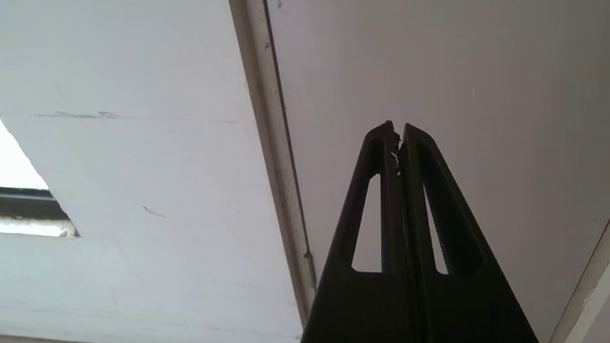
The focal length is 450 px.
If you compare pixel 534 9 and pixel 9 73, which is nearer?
pixel 534 9

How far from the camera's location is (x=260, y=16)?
0.57m

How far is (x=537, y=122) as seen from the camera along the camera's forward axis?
0.58 metres

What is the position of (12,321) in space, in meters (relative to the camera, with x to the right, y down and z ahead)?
(-0.767, 0.394, 1.298)

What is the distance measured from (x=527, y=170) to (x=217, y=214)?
0.51 meters

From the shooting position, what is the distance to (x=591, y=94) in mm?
534

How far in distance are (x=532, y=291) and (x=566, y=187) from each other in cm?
27.9

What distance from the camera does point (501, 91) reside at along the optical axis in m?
0.56

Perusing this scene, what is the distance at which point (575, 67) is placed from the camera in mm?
515

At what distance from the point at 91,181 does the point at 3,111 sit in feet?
0.53

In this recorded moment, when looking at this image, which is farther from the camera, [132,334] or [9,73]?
[132,334]

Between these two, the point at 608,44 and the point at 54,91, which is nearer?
the point at 608,44

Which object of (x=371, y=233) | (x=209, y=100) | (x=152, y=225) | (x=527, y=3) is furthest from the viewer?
(x=152, y=225)

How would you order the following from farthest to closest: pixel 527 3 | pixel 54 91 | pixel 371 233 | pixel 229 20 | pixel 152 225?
1. pixel 152 225
2. pixel 371 233
3. pixel 54 91
4. pixel 229 20
5. pixel 527 3

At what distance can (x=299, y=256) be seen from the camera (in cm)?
88.6

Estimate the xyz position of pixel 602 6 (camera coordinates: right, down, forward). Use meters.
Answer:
(0.333, -0.185, 0.462)

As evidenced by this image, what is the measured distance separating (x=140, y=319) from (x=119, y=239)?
1.060ft

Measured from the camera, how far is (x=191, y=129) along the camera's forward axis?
0.68m

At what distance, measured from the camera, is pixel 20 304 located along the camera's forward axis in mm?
1211

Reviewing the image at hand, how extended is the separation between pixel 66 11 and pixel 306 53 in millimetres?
298

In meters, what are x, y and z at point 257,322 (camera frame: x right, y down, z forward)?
(-0.104, 0.339, 1.042)

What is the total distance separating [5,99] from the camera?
71.5 centimetres

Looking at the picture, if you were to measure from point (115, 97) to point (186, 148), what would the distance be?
118 mm
